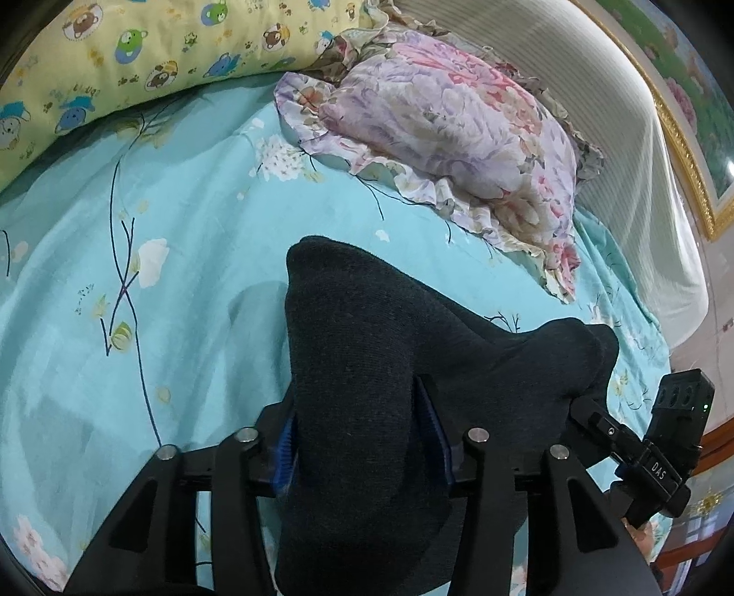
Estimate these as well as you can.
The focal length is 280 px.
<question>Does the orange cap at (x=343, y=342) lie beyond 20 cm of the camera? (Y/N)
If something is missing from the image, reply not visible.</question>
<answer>not visible</answer>
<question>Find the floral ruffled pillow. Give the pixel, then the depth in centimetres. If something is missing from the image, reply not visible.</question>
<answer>(x=458, y=133), 24.4 cm</answer>
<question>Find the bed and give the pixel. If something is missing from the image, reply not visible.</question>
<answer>(x=160, y=321)</answer>
